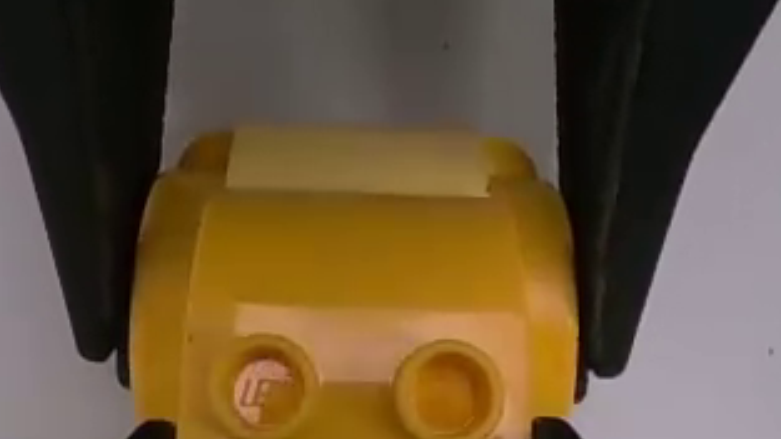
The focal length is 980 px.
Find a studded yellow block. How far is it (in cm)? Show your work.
Location: (355, 310)
Opposite edges: (175, 422), (530, 422)
Apparent span = 530 − 175 = 355 px
True span ≈ 3.3 cm
Distance = focal length × true span ÷ apparent span = 980 × 3.3 ÷ 355 = 9.1 cm
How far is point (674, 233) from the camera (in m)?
0.15
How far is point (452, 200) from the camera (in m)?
0.11
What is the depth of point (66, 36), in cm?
10.4
